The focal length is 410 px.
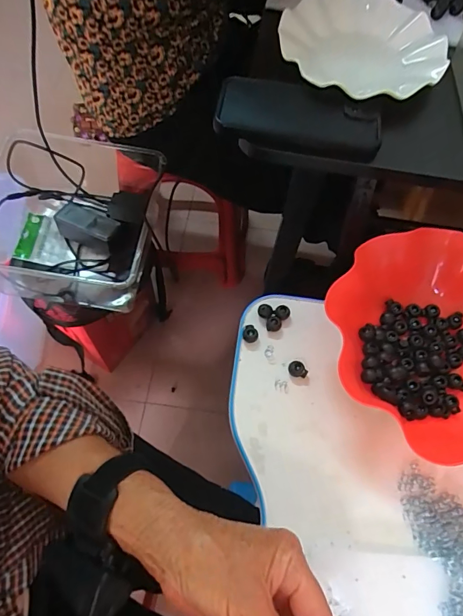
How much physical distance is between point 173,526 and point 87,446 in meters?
0.095

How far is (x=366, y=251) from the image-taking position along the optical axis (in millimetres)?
419

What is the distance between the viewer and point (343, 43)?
0.499 metres

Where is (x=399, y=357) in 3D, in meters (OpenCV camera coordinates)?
(0.166, 0.050, 0.409)

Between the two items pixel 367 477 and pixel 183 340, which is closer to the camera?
pixel 367 477

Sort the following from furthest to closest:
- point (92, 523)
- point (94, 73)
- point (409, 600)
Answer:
point (94, 73) → point (409, 600) → point (92, 523)

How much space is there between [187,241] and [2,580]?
1.051m

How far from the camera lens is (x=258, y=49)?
487mm

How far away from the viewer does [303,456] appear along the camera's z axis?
37.1 centimetres

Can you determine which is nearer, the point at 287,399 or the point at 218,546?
the point at 218,546

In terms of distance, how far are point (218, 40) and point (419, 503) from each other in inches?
28.81

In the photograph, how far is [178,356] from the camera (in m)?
1.086

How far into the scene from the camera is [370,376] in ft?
1.257

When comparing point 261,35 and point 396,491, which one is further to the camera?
point 261,35

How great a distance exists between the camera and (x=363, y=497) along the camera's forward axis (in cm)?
35.8

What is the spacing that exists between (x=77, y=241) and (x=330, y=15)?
585 mm

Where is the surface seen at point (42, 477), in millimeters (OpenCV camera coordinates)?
(-141, 126, 301)

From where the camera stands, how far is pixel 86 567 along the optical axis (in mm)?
278

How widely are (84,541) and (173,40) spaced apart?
0.696 metres

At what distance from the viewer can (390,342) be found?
41.6 cm

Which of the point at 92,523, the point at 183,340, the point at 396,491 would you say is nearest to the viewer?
the point at 92,523

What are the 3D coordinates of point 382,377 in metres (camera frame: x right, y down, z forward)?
(0.141, 0.066, 0.387)

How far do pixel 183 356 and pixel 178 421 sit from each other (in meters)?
0.168
